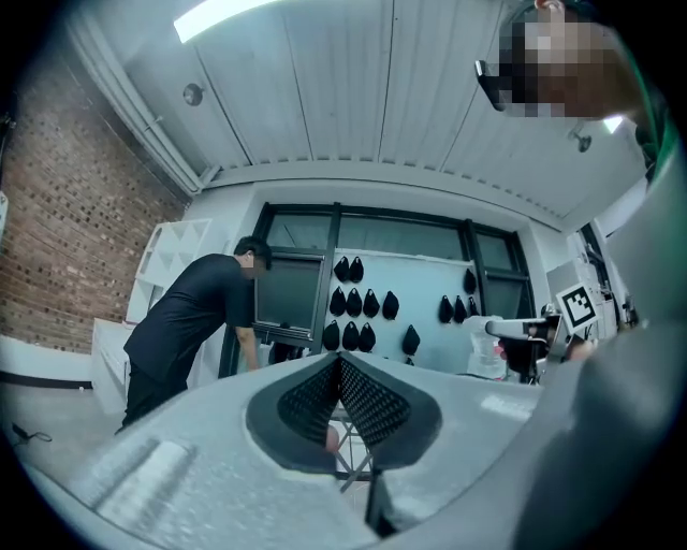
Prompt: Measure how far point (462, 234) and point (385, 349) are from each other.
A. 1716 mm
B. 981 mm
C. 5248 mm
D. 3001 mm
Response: A.

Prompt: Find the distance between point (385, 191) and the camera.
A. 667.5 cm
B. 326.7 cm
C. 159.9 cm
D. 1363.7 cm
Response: C.

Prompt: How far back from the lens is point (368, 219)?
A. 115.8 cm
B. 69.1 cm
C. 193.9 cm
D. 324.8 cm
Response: C.

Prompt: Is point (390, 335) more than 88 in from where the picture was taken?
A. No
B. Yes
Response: A.

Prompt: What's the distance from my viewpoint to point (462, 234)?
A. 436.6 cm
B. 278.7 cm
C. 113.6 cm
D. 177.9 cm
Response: D.

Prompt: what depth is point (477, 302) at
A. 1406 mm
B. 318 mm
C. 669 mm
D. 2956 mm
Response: A.

